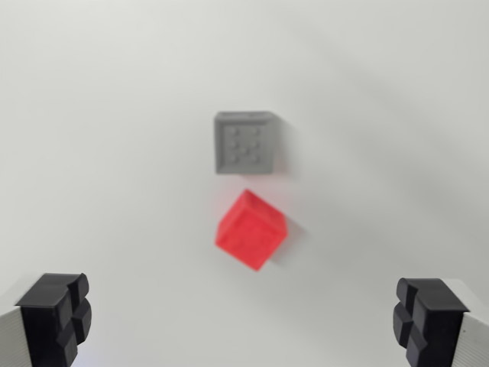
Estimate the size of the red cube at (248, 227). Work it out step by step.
True span ≈ 6.5 cm
Endpoints: (227, 213), (276, 247)
Span in pixels = sqrt((276 - 227)^2 + (247 - 213)^2) = 60 px
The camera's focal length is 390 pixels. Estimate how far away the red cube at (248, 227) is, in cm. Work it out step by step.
Depth = focal length * true span / span in pixels = 390 * 6.5 / 60 = 42.2 cm
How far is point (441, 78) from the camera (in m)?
0.397
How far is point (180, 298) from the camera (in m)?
0.464
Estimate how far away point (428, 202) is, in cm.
43.4
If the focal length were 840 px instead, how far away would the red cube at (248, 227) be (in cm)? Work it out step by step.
Depth = focal length * true span / span in pixels = 840 * 6.5 / 60 = 91.0 cm
